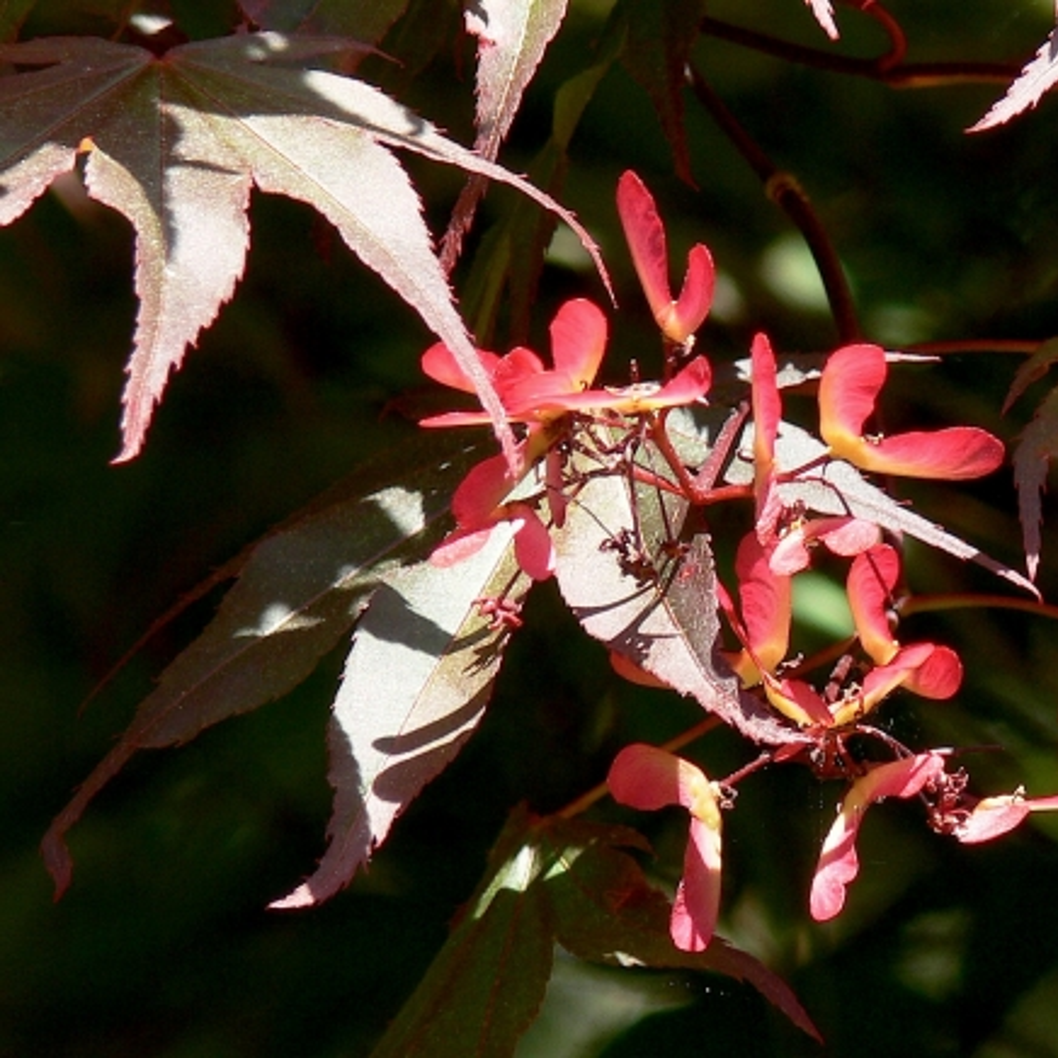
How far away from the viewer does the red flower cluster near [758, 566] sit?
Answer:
24.1 cm
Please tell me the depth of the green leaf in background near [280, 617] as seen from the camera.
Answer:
24.6 cm
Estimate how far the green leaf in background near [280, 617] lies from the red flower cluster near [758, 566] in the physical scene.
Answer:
5.2 cm
